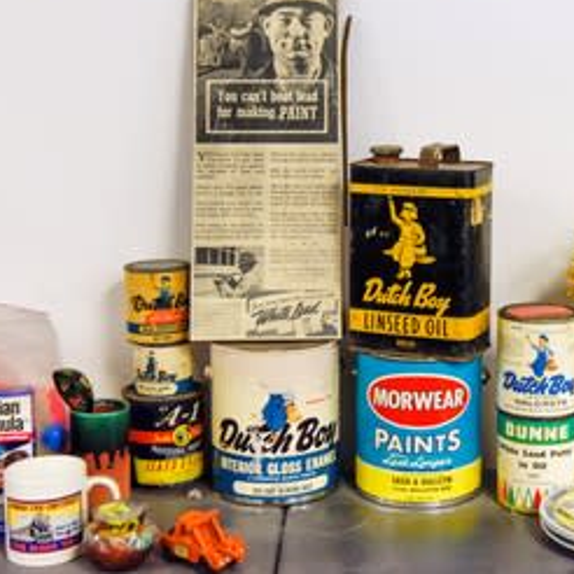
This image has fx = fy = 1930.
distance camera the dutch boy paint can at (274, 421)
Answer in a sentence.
The dutch boy paint can at (274, 421) sits 2.33 metres from the camera.

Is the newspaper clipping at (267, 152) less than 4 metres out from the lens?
Yes

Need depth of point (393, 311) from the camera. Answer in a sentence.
The distance between the camera and point (393, 311) comes out to 2.33 metres.

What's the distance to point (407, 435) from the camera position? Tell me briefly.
The z-distance from the camera to point (407, 435) is 2.33 metres.

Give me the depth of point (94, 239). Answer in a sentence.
The distance between the camera and point (94, 239) comes out to 2.46 metres.

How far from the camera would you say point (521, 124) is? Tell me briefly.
Point (521, 124) has a depth from the camera of 2.44 metres.

